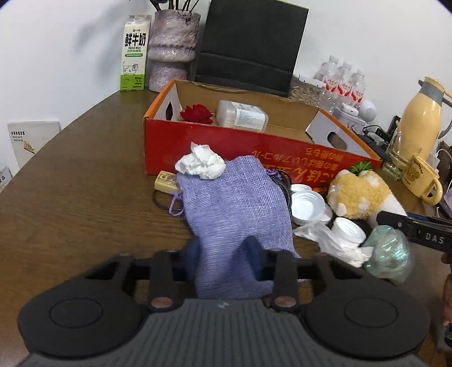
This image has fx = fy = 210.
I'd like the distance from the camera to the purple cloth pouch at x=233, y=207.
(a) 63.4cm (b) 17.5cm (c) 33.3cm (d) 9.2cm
(b)
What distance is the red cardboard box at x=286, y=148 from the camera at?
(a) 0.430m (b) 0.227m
(b)
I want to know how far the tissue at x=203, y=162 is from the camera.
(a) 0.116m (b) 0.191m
(b)
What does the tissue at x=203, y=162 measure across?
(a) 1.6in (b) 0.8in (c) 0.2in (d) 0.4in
(a)
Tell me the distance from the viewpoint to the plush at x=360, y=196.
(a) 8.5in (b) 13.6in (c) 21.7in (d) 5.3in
(a)
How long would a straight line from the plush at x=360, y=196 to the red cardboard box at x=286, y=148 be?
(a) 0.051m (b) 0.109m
(b)
